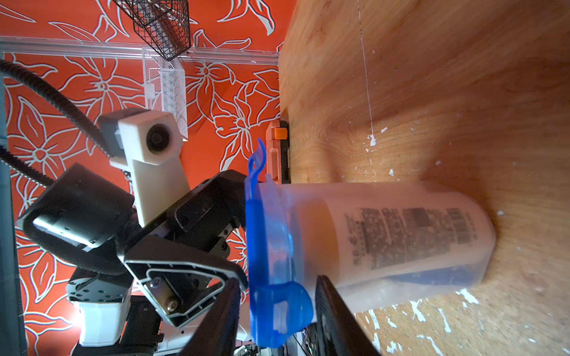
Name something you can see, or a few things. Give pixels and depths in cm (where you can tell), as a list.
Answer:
- clear tub (363, 292)
- lid clip (278, 311): 8.9 cm

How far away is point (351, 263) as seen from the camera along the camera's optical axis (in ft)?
0.330

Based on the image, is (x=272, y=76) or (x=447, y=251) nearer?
(x=447, y=251)

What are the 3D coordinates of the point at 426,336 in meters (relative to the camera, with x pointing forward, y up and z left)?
(0.168, -0.129, -0.125)

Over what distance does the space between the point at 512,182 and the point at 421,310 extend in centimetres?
12.3

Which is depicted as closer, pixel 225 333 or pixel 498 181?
pixel 225 333

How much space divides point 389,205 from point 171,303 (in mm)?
160

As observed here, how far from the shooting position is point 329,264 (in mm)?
98

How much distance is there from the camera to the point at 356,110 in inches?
10.29

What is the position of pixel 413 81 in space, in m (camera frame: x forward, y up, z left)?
(0.172, 0.074, -0.117)

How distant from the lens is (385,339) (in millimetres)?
219

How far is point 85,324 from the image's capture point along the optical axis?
30.5 cm

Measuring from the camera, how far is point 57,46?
664mm

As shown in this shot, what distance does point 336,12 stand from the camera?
30.4 centimetres

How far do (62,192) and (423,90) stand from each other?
1.042ft

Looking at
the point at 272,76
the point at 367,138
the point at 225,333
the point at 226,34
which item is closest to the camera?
the point at 225,333

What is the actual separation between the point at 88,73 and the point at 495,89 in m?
1.026

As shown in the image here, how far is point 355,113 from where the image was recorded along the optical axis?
0.865ft
